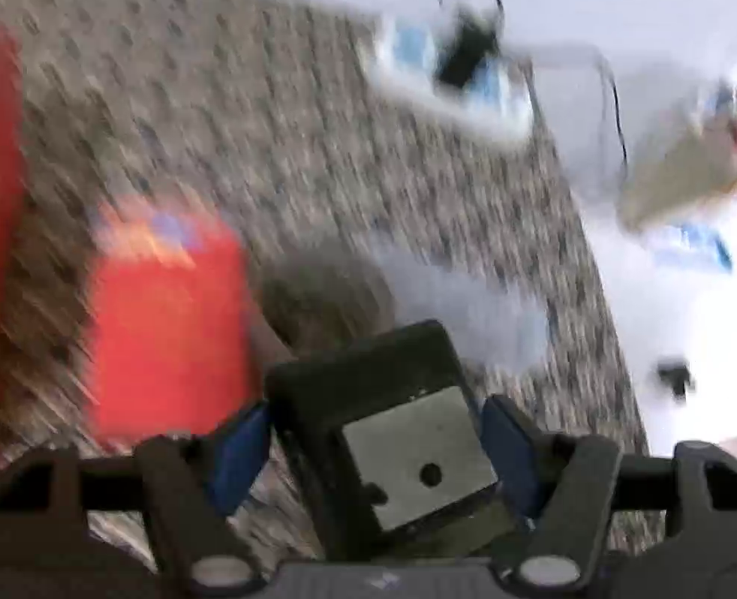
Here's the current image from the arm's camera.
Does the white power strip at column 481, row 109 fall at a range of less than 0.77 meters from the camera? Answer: yep
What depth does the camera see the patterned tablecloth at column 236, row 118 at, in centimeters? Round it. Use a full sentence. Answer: Looking through the camera, the patterned tablecloth at column 236, row 118 is about 42 centimeters away.
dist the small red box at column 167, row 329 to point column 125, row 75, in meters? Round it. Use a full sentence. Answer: distance from the small red box at column 167, row 329 to point column 125, row 75 is roughly 0.25 meters
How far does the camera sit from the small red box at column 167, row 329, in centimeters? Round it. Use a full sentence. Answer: The camera sees the small red box at column 167, row 329 at a depth of 27 centimeters.
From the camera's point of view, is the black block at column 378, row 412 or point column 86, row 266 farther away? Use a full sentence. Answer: Of point column 86, row 266 and the black block at column 378, row 412, the one farther from the camera is point column 86, row 266.
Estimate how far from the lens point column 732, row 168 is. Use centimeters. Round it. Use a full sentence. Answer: The z-distance from the camera to point column 732, row 168 is 67 centimeters.
